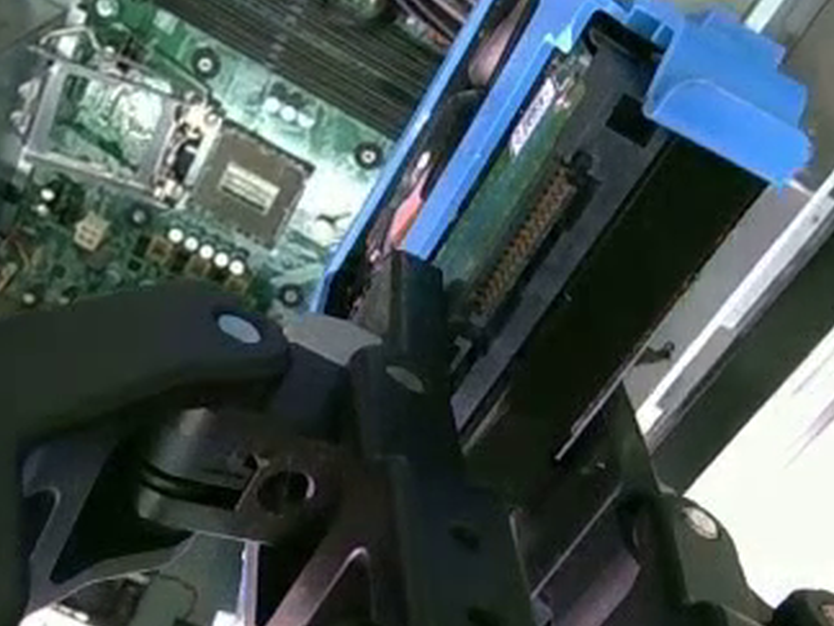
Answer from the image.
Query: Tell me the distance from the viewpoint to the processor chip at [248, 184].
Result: 43.2 centimetres
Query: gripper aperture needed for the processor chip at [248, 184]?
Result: 4.3 centimetres
